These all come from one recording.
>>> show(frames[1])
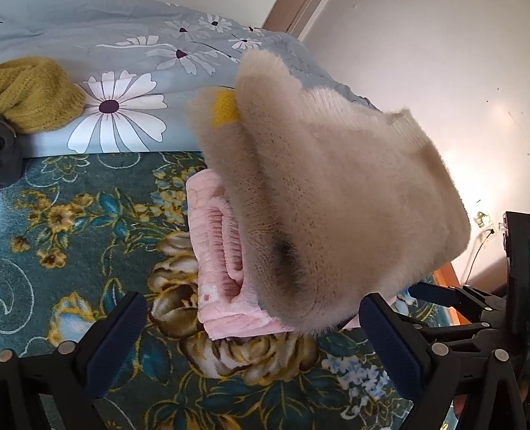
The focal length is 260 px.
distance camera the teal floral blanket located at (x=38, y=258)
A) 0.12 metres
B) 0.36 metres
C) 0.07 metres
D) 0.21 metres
D)
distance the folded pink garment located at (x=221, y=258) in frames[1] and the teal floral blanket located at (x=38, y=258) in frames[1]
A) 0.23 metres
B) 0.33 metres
A)
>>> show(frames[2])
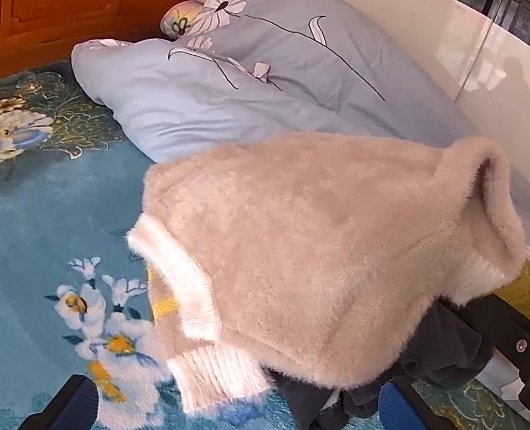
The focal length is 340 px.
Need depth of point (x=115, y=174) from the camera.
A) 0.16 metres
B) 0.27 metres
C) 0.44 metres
C)
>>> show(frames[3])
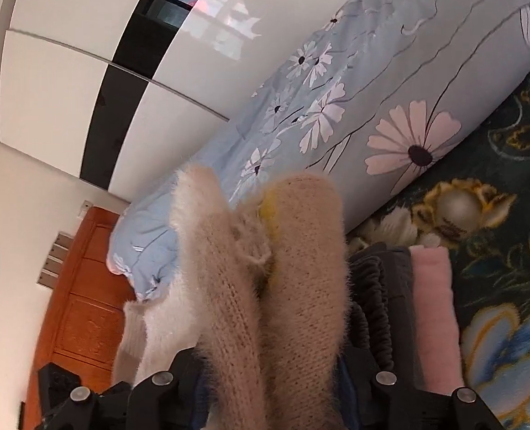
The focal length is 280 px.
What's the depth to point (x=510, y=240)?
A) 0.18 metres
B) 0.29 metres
A)
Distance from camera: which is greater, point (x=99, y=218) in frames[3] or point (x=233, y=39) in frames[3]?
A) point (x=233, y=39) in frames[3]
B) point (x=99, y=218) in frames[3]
B)
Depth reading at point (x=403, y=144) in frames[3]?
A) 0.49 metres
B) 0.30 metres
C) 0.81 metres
B)
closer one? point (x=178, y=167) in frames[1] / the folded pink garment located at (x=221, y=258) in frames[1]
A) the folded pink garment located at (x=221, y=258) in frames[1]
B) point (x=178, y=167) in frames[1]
A)
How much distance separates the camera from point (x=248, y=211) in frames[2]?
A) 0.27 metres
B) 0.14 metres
A)
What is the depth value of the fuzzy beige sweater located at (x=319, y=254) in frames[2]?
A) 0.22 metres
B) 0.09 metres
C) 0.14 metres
A)
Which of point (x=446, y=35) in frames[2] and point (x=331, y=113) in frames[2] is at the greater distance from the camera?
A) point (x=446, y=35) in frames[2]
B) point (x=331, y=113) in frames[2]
A)
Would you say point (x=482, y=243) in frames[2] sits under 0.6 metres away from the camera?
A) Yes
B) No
A)
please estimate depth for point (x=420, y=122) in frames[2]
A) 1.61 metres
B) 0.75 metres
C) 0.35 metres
B)
